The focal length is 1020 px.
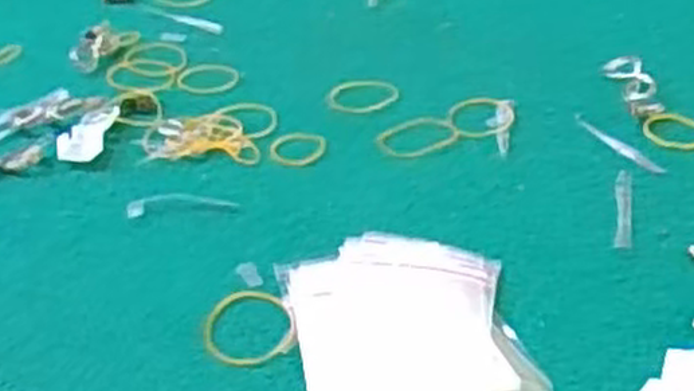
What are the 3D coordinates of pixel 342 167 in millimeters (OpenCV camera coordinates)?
(-2, -16, 564)

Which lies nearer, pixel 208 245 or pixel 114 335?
pixel 114 335

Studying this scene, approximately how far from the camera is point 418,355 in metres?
0.439

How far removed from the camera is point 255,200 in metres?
0.537

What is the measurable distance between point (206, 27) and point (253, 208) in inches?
8.56

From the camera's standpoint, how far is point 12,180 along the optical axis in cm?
55.3

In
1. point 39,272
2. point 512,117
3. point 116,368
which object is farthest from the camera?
point 512,117

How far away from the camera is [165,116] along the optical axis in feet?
1.971

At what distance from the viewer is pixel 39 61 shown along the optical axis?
0.669 m

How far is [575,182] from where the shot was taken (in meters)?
0.548

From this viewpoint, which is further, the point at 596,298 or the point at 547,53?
the point at 547,53

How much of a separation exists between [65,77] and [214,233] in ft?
0.672

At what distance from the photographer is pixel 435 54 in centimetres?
67.9

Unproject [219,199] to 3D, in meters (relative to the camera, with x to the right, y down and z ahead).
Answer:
(-0.067, 0.002, 0.537)

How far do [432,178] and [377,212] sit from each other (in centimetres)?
4.4

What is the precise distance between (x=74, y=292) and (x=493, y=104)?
273 mm

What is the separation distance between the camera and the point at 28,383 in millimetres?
435

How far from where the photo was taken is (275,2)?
73.9 centimetres

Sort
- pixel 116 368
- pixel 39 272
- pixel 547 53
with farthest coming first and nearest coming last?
pixel 547 53
pixel 39 272
pixel 116 368

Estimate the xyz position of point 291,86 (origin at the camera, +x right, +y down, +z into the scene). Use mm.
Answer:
(-34, -68, 637)

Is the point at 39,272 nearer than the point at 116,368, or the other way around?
the point at 116,368

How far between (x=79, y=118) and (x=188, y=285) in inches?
6.51

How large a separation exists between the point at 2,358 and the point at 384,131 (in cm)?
24.7
